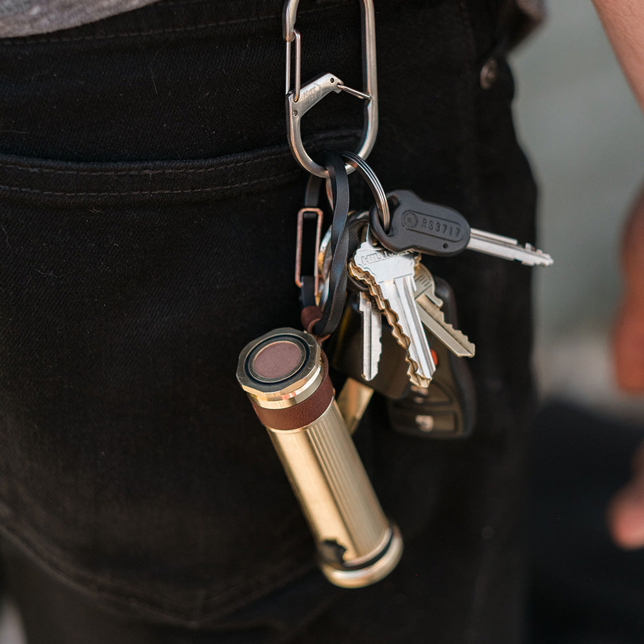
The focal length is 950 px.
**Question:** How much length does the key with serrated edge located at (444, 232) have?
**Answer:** 0.064 m

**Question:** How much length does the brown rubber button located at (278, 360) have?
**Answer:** 0.019 m

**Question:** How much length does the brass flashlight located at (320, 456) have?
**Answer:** 0.095 m

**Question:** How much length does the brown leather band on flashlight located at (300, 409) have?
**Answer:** 0.026 m

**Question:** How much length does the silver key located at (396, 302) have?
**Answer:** 0.055 m

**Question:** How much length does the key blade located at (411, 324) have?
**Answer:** 0.035 m

